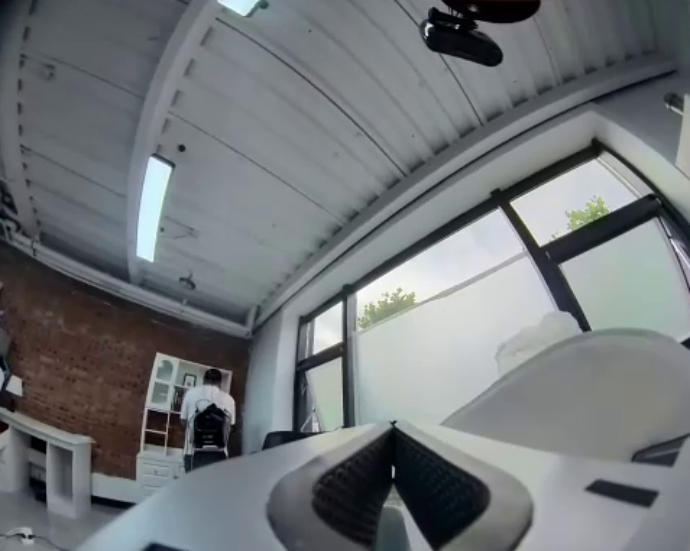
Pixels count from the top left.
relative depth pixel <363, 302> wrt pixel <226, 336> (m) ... -0.90
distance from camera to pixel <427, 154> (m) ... 1.54
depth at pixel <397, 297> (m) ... 1.85
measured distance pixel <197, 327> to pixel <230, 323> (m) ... 0.50
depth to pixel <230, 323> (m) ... 2.97
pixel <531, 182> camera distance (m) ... 1.21
